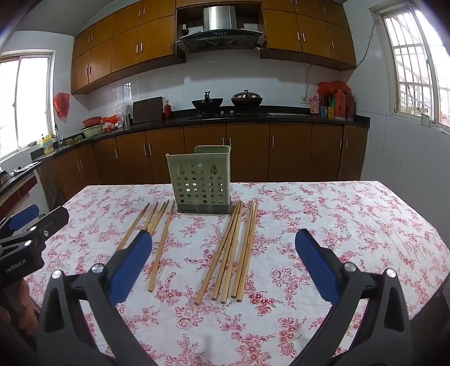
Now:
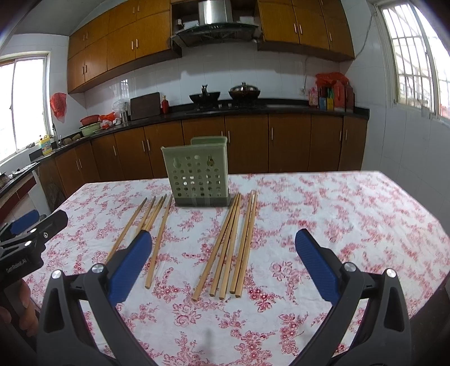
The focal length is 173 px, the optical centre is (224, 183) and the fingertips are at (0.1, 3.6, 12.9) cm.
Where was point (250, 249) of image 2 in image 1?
[251, 256]
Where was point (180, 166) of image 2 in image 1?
[183, 173]
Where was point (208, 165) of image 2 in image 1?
[212, 173]
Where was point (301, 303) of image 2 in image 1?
[299, 308]
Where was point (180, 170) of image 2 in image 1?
[184, 177]
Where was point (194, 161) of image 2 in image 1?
[198, 168]
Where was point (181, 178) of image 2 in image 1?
[185, 185]
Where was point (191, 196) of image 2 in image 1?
[193, 203]
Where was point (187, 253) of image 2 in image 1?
[189, 259]
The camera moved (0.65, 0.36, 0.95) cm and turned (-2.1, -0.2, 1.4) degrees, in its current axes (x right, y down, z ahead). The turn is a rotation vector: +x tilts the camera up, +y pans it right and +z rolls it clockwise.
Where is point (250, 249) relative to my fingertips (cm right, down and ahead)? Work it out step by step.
In image 1: (251, 256)
Lens distortion: small
Without the rotation = (251, 256) rotated by (2.1, 0.2, -1.4) degrees = (253, 248)
Parallax in x = 253 - 250 = 3 px, too small to triangulate
Depth by eye ≈ 27.1 cm
Right of the camera ≈ 4.4 cm
Down from the camera ≈ 10.9 cm
Offset = (right, down, depth) - fingertips = (4.4, 10.9, 27.1) - (0.1, 3.6, 12.9) = (4.3, 7.3, 14.2) cm
Between the fingers? no
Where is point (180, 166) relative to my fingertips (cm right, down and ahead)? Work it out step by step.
In image 1: (183, 173)
Lens distortion: small
Without the rotation = (183, 173) rotated by (2.1, 0.2, -1.4) degrees = (183, 168)
Parallax in x = 183 - 180 = 3 px, too small to triangulate
Depth by eye ≈ 35.2 cm
Right of the camera ≈ -9.2 cm
Down from the camera ≈ -3.7 cm
Offset = (right, down, depth) - fingertips = (-9.2, -3.7, 35.2) - (0.1, 3.6, 12.9) = (-9.3, -7.3, 22.3) cm
Between the fingers? no
